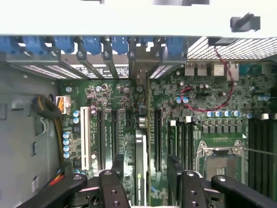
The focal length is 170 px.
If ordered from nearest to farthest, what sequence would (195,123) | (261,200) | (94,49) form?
(261,200) < (94,49) < (195,123)

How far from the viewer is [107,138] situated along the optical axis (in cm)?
24.4

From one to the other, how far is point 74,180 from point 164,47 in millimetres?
114

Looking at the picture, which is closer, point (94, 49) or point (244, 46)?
point (94, 49)

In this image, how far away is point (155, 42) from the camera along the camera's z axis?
135 millimetres

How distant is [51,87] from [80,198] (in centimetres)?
17.7

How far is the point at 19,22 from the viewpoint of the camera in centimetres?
9.1

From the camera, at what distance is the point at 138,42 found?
0.439 feet

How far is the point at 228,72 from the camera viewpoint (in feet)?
0.73

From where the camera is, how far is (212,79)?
25.0 cm

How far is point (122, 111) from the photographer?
0.24 metres

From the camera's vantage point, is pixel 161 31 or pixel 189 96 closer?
pixel 161 31

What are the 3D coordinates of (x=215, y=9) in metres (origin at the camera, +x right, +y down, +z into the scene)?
(0.045, -0.056, 0.098)

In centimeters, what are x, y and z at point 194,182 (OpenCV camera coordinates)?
(3.1, 4.2, 9.3)

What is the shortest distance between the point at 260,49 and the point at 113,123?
0.638ft

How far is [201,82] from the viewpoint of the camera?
0.25 metres

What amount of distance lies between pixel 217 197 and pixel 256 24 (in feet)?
0.33
